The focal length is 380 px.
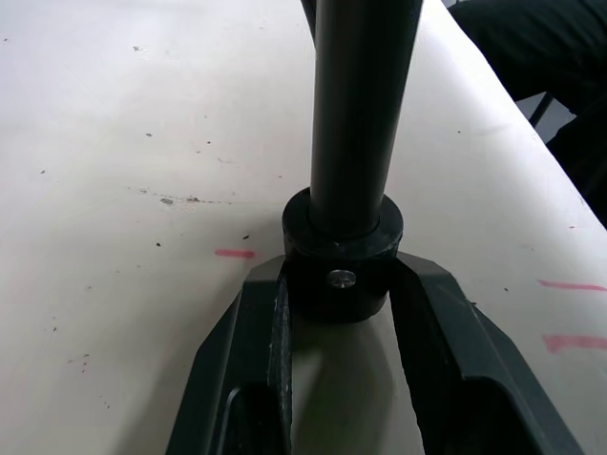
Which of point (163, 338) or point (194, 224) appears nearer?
point (163, 338)

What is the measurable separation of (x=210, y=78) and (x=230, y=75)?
0.011 metres

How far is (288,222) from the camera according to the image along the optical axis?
3.39 inches

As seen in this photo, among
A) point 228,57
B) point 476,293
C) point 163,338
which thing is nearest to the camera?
point 163,338

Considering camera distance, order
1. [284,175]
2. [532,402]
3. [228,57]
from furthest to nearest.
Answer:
[228,57], [284,175], [532,402]

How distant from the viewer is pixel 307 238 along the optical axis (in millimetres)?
82

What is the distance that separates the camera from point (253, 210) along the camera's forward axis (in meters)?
0.126

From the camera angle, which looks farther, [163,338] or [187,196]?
[187,196]

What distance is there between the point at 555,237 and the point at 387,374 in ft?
0.297

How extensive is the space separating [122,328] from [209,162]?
0.230 feet

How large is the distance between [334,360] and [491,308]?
51 millimetres

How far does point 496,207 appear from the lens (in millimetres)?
145

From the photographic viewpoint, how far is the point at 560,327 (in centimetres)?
10.8

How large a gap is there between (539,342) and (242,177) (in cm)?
10.7

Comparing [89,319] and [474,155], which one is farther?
[474,155]

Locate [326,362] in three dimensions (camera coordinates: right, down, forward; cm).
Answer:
(0.6, 3.4, 9.3)

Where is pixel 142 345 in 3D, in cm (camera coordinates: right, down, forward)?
(-3.9, 2.9, 9.1)

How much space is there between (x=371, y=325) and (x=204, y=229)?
58 mm

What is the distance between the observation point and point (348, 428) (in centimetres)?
8.3

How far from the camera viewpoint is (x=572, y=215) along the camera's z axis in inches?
5.79

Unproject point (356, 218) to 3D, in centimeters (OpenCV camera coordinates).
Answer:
(1.1, -0.2, 7.9)

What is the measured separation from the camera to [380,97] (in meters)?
0.062

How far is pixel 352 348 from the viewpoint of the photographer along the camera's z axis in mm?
97
